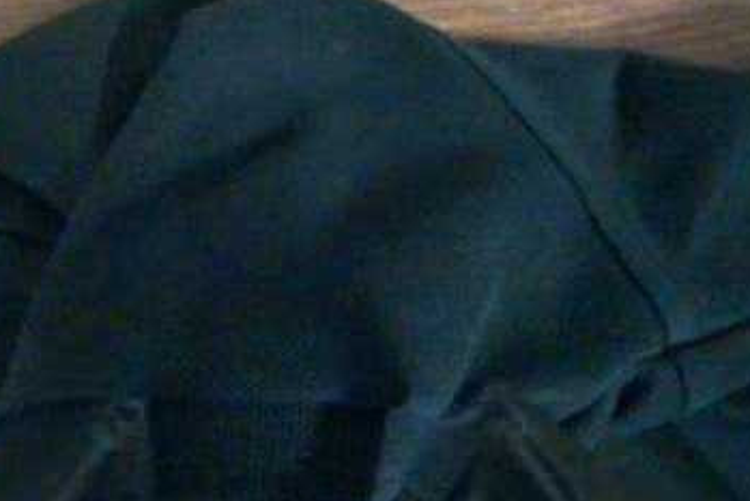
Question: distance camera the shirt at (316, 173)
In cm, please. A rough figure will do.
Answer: 13 cm

